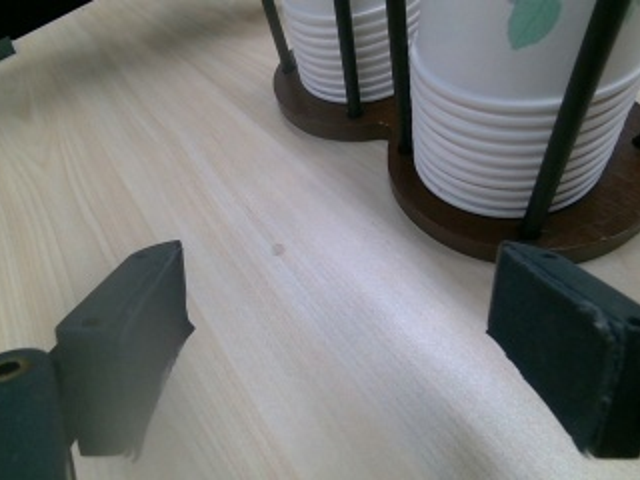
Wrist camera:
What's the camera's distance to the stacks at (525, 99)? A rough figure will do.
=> Somewhere near 13 centimetres.
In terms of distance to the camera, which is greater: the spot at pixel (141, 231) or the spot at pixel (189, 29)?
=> Farther: the spot at pixel (189, 29)
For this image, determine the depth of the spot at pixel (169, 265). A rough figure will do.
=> Roughly 8 centimetres from the viewpoint.
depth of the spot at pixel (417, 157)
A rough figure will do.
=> Its depth is about 18 centimetres.
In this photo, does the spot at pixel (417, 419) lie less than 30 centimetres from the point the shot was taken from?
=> yes
